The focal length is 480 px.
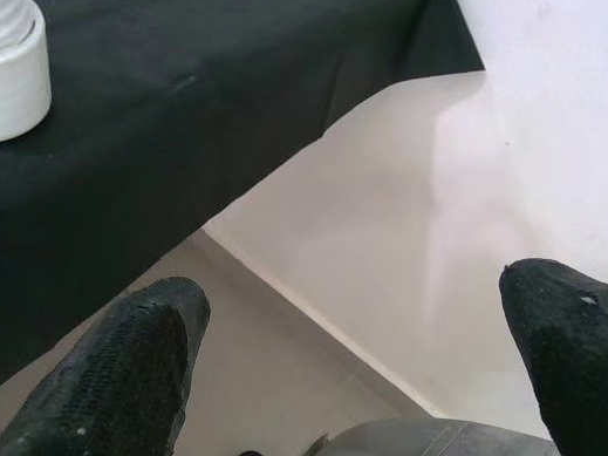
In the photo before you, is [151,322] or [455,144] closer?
[151,322]

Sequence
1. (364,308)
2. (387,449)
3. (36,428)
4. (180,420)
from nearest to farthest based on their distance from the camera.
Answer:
(36,428) → (180,420) → (387,449) → (364,308)

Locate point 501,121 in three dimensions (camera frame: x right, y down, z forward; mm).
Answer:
(230, -124, 543)

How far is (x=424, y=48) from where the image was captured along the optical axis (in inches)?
20.62

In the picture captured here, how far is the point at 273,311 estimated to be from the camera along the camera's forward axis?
0.955m

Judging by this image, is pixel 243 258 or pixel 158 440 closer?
pixel 158 440

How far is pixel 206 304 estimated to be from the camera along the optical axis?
0.105 metres

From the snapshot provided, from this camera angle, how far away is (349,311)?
0.921 m

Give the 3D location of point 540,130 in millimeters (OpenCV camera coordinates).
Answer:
(267, -110, 524)

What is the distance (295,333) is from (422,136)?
1.635ft

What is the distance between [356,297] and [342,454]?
1.556ft

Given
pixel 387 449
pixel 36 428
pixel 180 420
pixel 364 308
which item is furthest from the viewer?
pixel 364 308

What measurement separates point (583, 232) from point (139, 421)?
0.609 m

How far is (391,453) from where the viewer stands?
37.0 centimetres

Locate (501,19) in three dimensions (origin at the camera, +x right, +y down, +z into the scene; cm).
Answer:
(20.6, -21.6, 48.6)

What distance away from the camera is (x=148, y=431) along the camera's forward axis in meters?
0.073

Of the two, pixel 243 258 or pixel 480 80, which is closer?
pixel 480 80

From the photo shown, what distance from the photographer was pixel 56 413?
0.200 feet

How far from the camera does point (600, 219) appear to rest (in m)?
0.538

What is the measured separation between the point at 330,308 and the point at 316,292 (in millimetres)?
44

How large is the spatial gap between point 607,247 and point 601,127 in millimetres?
153

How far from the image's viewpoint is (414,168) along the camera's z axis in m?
0.646

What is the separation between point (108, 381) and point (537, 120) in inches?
21.88
